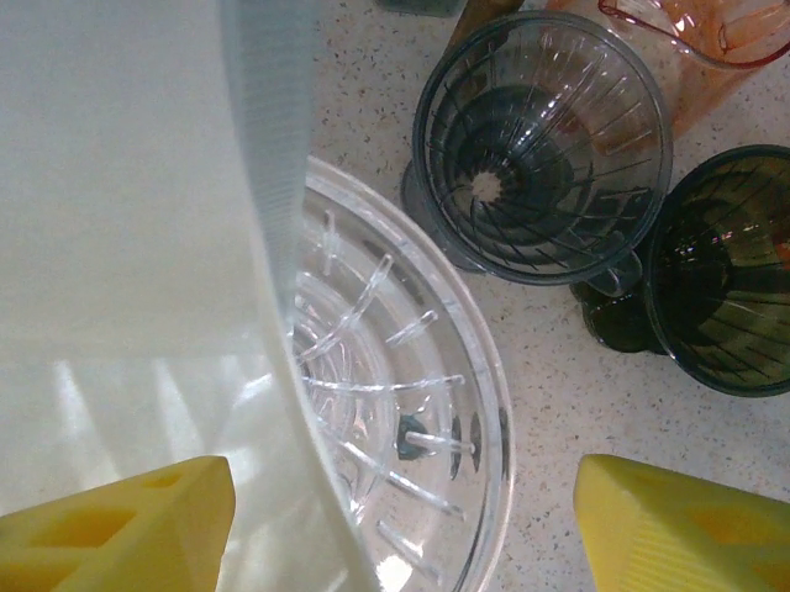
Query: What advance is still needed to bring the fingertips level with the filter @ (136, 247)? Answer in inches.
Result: 5.7 in.
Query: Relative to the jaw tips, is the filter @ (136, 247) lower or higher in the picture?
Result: Higher.
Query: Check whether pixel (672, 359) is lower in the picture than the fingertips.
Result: No.
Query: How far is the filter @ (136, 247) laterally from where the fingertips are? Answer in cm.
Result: 12.5 cm to the left.
